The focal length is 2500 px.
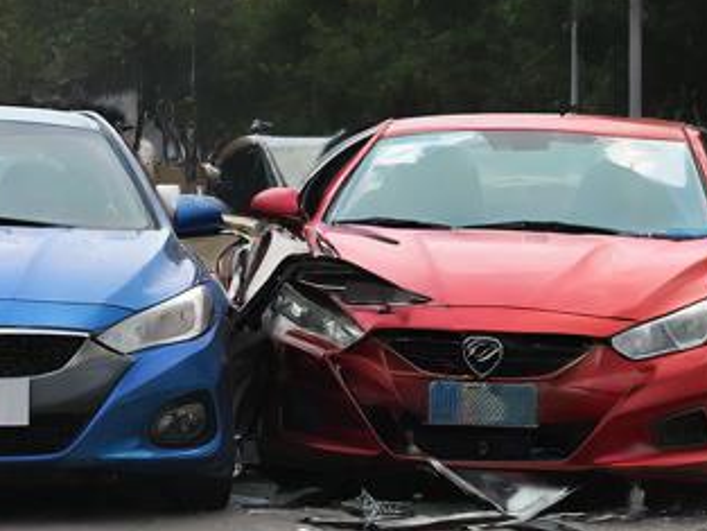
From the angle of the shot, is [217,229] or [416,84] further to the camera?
[416,84]

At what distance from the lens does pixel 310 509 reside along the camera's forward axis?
8.78 m

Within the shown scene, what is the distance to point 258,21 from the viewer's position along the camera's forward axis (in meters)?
76.1

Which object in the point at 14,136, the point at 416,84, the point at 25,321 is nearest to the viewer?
the point at 25,321

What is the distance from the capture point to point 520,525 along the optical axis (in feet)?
27.4

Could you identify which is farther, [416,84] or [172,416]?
[416,84]

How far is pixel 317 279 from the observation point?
9.17 m

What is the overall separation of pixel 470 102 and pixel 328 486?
55.0 m

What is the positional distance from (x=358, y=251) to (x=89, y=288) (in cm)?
126

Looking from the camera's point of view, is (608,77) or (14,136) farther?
(608,77)

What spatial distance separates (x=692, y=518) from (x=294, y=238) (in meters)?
2.18

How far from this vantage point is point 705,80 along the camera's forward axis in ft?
168

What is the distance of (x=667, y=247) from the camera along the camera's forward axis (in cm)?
925

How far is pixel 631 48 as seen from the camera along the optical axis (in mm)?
44975

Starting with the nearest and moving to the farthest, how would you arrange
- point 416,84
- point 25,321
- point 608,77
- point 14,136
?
point 25,321
point 14,136
point 608,77
point 416,84

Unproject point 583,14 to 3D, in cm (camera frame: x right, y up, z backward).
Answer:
(457, 498, -4988)

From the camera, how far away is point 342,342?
346 inches

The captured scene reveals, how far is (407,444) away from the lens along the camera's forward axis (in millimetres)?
8642

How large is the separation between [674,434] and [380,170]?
2081 mm

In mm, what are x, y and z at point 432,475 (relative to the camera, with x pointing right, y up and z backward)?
(281, -749, -8962)

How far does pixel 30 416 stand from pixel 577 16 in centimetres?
4254

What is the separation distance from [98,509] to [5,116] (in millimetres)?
2140

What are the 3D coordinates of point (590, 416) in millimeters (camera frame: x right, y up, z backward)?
(799, -510, -8497)
